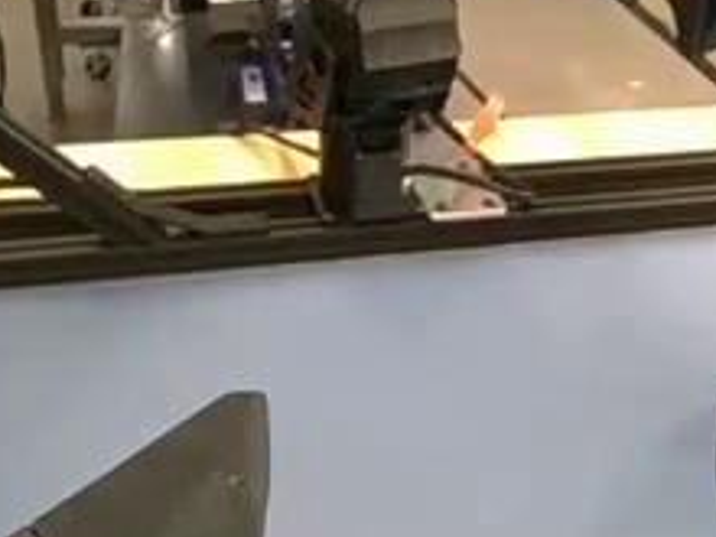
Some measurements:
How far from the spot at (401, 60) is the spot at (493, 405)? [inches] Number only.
7.7
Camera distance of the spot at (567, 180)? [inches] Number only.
27.7
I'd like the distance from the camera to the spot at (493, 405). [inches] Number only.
21.0
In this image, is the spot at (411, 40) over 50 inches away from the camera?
no
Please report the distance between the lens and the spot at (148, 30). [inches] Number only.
107.5
